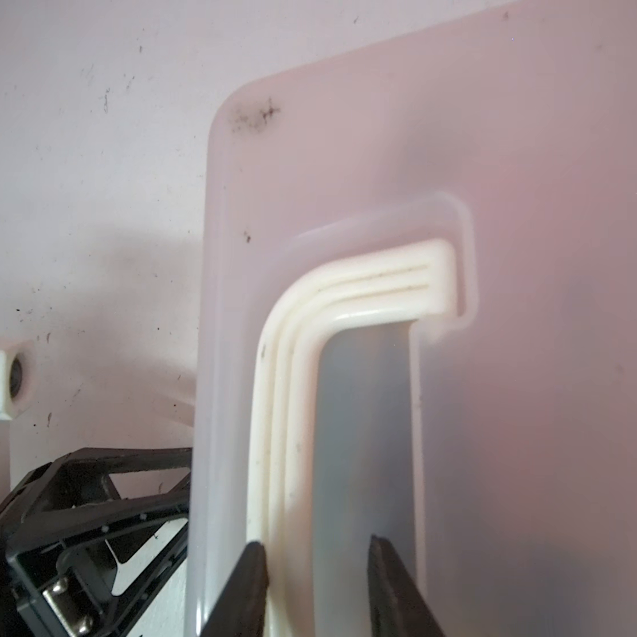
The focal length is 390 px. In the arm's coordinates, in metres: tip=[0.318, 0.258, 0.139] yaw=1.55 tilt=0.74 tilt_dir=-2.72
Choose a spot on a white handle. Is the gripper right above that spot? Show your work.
White handle: at (297, 358)
Spot straight below the gripper: (308, 562)
Error right in the image: about -0.002 m
Error up in the image: about 0.048 m
Image right, in the arm's axes = (cos(yaw), sin(yaw)) = (cos(1.55), sin(1.55)) = (0.021, 1.000)
Image up, in the arm's axes = (-sin(yaw), cos(yaw)) = (-1.000, 0.021)
Move = error right * image right + error up * image up = -0.002 * (0.021, 1.000) + 0.048 * (-1.000, 0.021) = (-0.048, -0.001) m
New position = tip + move = (0.318, 0.258) + (-0.048, -0.001) = (0.270, 0.257) m
Length of the move = sqrt((-0.048)^2 + (-0.001)^2) = 0.048 m
Lined up (within 0.02 m)? 0.048 >= 0.02, so no
